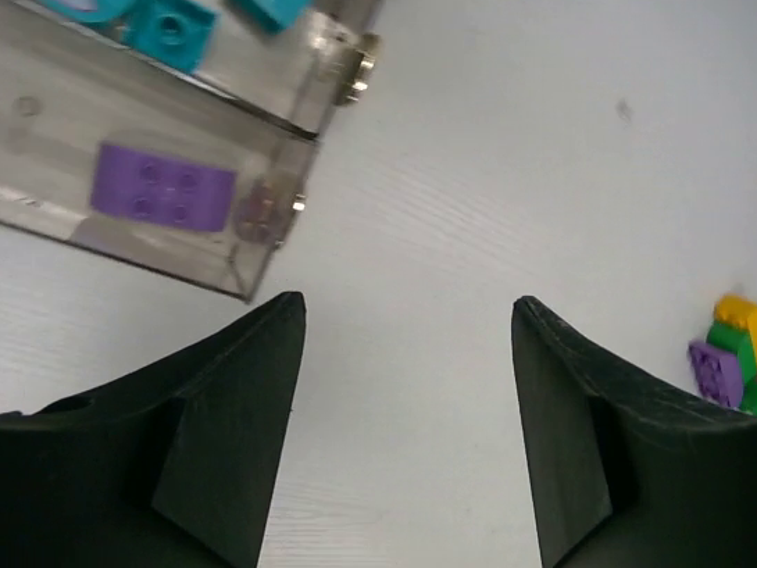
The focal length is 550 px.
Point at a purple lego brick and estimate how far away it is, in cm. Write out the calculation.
Pixel: (147, 186)
Opposite edges: (155, 222), (170, 157)
Size in pixels = sqrt((170 - 155)^2 + (222 - 157)^2) = 67 px
True size ≈ 3.1 cm
Distance = focal length * true size / size in pixels = 550 * 3.1 / 67 = 25.4 cm
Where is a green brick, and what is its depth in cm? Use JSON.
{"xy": [725, 338], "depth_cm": 46.2}
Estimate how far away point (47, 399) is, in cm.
26.9
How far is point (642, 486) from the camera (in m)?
0.06
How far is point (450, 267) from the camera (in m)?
0.35
